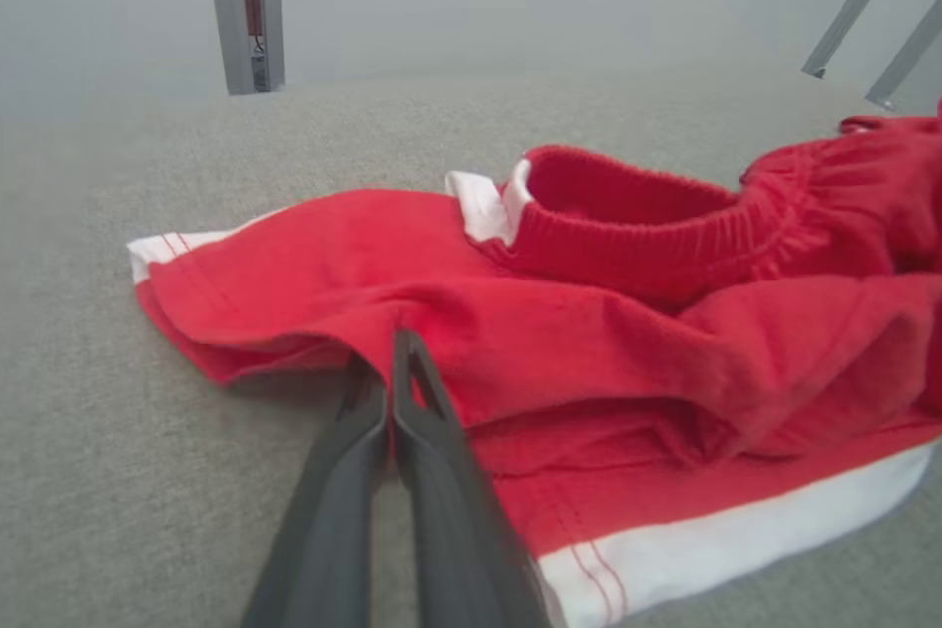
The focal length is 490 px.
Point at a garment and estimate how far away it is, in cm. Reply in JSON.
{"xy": [717, 351], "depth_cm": 11.4}
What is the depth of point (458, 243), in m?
0.171
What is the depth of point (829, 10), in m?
0.810
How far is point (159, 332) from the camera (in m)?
0.159
